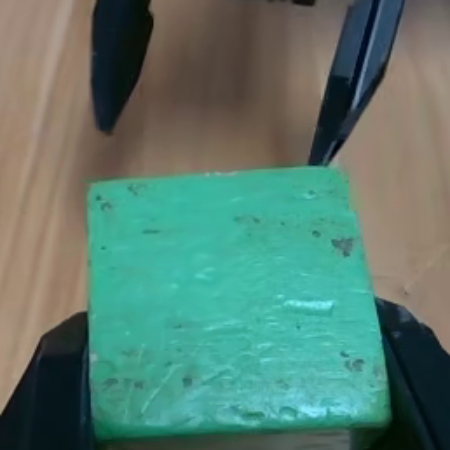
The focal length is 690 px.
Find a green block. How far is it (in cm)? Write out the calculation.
Position in the image: (239, 360)
Endpoints: (90, 336), (375, 316)
Size in pixels = √((375 − 90)² + (336 − 316)²) = 286 px
Real size ≈ 4.2 cm
Depth = focal length × real size ÷ size in pixels = 690 × 4.2 ÷ 286 = 10.1 cm
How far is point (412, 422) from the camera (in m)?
0.09
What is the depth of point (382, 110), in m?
0.33
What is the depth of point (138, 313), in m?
0.10
